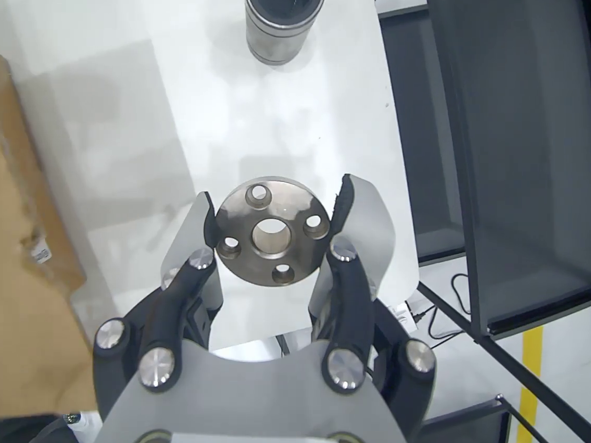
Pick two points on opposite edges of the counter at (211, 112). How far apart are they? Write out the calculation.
Physical span ≈ 34.6 cm
Edge pixels: (31, 132), (391, 94)
Apparent span = √((391 − 31)² + (132 − 94)²) = 362 px
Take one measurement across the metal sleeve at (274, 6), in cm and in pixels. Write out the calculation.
Physical span ≈ 5.0 cm
Edge pixels: (245, 6), (322, 6)
Apparent span = 322 − 245 = 77 px
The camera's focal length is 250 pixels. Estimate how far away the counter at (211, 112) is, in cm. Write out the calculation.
Distance from the camera = focal length × physical span ÷ apparent span = 250 × 34.6 ÷ 362 = 23.9 cm
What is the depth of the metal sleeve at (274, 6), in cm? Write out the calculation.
Distance from the camera = focal length × physical span ÷ apparent span = 250 × 5.0 ÷ 77 = 16.2 cm
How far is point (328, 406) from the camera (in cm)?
5.2
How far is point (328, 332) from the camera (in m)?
0.072
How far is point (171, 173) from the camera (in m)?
0.240
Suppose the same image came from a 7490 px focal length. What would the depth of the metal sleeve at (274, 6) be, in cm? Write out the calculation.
Distance from the camera = focal length × physical span ÷ apparent span = 7490 × 5.0 ÷ 77 = 486.4 cm
